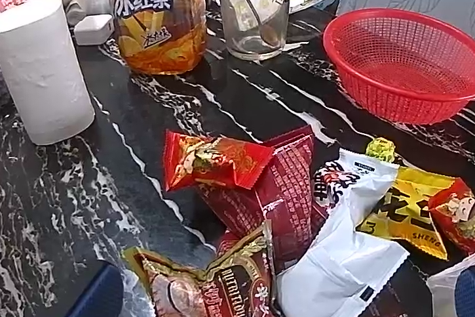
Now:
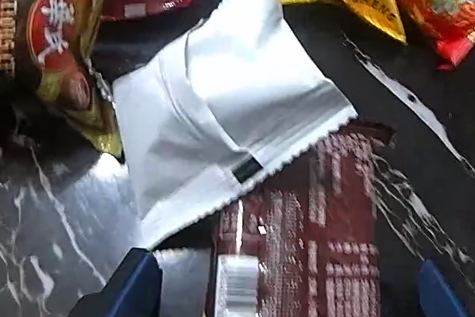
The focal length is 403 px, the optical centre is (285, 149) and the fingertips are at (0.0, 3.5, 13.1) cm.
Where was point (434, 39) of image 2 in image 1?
[465, 251]
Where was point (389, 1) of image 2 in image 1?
[436, 234]
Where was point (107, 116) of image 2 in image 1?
out of view
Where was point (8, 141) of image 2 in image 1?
out of view
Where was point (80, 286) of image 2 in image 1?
out of view
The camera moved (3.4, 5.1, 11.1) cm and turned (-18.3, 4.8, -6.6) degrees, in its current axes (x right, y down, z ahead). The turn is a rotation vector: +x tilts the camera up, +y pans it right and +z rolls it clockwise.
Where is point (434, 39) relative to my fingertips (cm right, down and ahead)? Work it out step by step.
Match in image 1: (465, 251)
Lens distortion: too large to triangulate
Depth ≈ 17.8 cm
Right of the camera ≈ 7.1 cm
Down from the camera ≈ -5.3 cm
From the fingertips = (right, down, depth) - fingertips = (7.1, -5.3, 17.8) - (0.0, 3.5, 13.1) = (7.1, -8.8, 4.7) cm
Is that point where the fingertips would close? no
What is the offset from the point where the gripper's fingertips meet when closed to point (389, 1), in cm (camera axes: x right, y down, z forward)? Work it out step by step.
Match in image 1: (436, 234)
Lens distortion: too large to triangulate
Depth ≈ 17.1 cm
Right of the camera ≈ 4.7 cm
Down from the camera ≈ -6.7 cm
From the fingertips = (right, down, depth) - fingertips = (4.7, -6.7, 17.1) - (0.0, 3.5, 13.1) = (4.7, -10.2, 4.0) cm
Is that point where the fingertips would close? no
